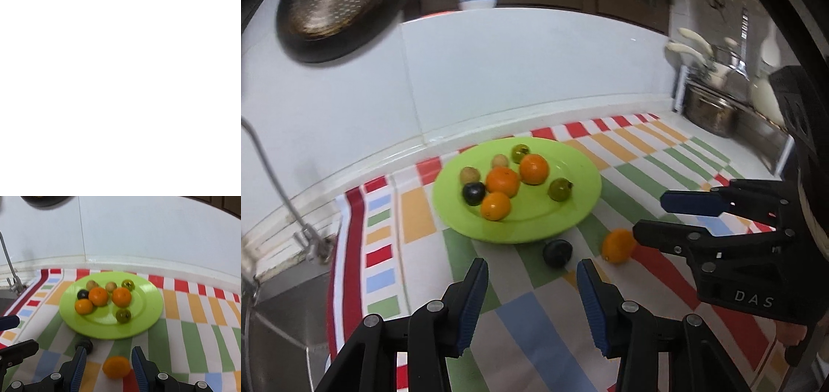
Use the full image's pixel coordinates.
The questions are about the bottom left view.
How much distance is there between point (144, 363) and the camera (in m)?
0.086

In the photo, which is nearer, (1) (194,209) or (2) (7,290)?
(1) (194,209)

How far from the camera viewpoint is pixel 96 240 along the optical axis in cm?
35.6

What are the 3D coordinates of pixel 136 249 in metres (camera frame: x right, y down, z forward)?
(0.044, -0.120, 0.360)

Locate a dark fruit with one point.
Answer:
(87,344)

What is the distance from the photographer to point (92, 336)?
210 mm

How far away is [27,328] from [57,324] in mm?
73

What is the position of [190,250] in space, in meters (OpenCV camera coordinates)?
(0.192, -0.124, 0.333)

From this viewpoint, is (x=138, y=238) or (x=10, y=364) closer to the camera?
(x=10, y=364)

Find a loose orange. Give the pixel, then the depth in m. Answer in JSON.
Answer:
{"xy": [116, 366], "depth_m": 0.160}

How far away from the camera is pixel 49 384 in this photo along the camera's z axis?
5.8cm

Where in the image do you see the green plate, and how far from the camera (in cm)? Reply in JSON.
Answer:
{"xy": [149, 302], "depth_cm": 28.7}

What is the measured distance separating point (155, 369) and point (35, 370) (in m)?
0.194

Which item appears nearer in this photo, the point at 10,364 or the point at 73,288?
the point at 10,364

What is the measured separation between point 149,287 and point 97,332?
0.554 feet

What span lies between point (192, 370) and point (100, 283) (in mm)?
282

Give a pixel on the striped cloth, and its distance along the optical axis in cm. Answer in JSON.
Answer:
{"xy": [207, 338], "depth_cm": 22.4}

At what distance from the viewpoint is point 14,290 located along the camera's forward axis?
34.1 cm

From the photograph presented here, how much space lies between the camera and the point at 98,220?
32.1 centimetres

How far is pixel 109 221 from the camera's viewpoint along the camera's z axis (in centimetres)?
32.0

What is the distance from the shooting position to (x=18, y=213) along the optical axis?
0.989 feet
